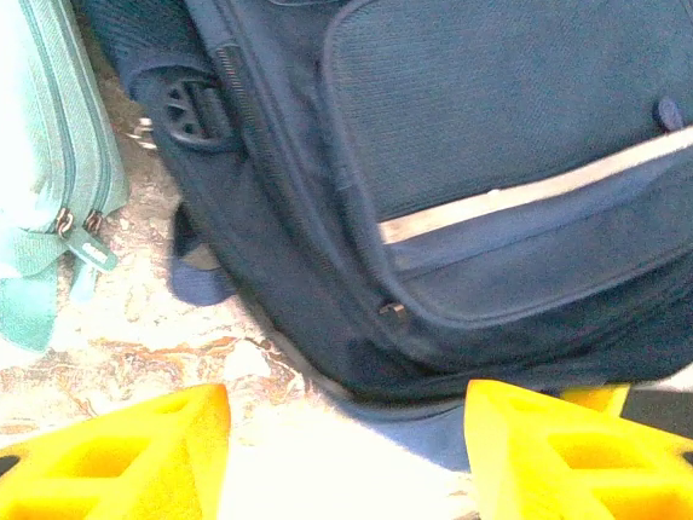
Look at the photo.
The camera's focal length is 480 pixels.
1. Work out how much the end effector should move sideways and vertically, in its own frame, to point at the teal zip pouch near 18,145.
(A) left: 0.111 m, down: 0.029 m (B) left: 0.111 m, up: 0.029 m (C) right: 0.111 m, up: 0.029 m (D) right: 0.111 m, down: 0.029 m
(B) left: 0.111 m, up: 0.029 m
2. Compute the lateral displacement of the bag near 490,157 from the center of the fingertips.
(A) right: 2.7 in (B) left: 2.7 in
(A) right: 2.7 in
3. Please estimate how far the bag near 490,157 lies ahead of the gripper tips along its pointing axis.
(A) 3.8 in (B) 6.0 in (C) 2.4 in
(B) 6.0 in
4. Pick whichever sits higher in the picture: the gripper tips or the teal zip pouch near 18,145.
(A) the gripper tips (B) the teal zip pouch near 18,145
(B) the teal zip pouch near 18,145
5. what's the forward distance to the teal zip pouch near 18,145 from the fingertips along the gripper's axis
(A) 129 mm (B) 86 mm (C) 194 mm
(B) 86 mm
